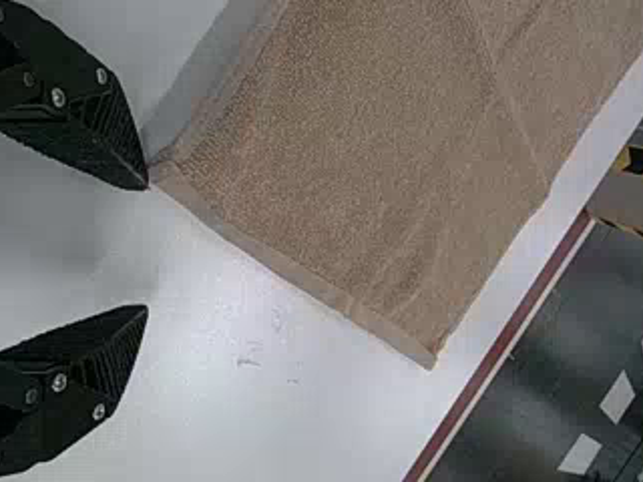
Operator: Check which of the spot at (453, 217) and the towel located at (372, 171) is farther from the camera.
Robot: the spot at (453, 217)
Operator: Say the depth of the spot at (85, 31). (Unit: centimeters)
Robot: 16.9 cm
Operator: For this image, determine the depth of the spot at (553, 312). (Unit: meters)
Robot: 3.126 m
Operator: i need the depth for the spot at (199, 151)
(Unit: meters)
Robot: 0.203 m
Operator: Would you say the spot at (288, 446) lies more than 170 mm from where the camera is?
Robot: yes
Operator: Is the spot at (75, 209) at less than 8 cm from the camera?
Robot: no
